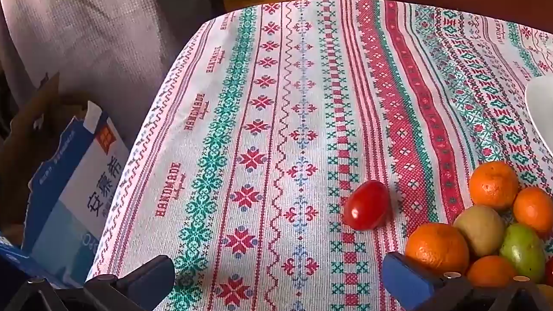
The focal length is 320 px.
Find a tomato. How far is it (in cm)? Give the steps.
Location: (367, 206)
Edges: (354, 229), (382, 183)
Span in the image = √((382 − 354)² + (229 − 183)²) = 54 px
Actual span ≈ 2.9 cm
Distance from the camera = focal length × actual span ÷ span in the image = 320 × 2.9 ÷ 54 = 17.2 cm
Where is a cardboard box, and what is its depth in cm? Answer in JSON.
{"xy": [39, 202], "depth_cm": 28.6}
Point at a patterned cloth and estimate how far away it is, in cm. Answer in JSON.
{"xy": [284, 106], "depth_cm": 23.4}
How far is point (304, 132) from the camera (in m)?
0.212
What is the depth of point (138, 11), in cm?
35.7
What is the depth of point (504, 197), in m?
0.148
